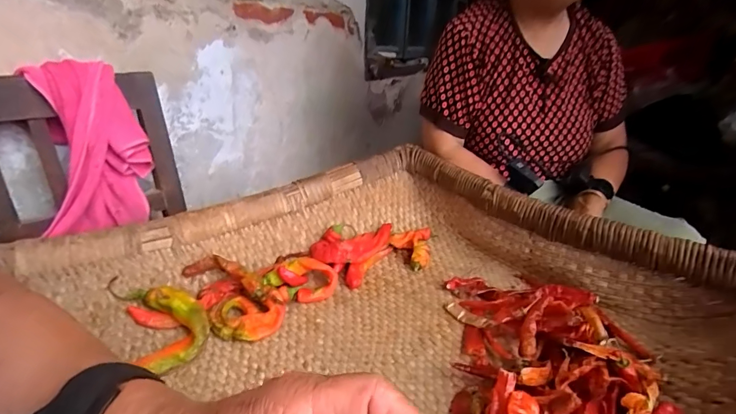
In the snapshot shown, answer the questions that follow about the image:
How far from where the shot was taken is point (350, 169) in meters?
0.62

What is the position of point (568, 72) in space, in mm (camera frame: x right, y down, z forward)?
(376, -251, 708)

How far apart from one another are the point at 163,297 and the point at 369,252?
10.10 inches

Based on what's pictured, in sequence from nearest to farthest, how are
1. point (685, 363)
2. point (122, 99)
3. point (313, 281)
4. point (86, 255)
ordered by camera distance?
1. point (685, 363)
2. point (86, 255)
3. point (313, 281)
4. point (122, 99)

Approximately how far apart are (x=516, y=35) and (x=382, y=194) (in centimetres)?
38.2

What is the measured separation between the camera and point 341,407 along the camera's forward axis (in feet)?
0.51

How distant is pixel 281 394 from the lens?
0.16 meters

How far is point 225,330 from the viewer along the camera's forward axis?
42.3cm

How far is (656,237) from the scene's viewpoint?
1.358 ft

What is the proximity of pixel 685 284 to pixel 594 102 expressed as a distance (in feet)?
1.43

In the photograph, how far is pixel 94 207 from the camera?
2.029ft

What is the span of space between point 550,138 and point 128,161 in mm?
738

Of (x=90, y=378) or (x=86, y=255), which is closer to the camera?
(x=90, y=378)

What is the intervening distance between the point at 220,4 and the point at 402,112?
945 mm

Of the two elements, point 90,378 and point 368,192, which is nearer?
point 90,378

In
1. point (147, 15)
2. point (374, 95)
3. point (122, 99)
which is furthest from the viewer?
point (374, 95)

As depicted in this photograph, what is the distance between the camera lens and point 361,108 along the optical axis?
1.44 m

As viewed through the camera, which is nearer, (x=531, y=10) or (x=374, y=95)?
(x=531, y=10)

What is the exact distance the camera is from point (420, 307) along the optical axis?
47.7cm

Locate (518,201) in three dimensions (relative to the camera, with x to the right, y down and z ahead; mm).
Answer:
(206, -7, 520)

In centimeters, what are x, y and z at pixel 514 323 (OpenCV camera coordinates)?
(16.0, 12.8, 41.7)

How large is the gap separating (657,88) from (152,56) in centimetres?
127.2

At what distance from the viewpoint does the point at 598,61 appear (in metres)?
0.71
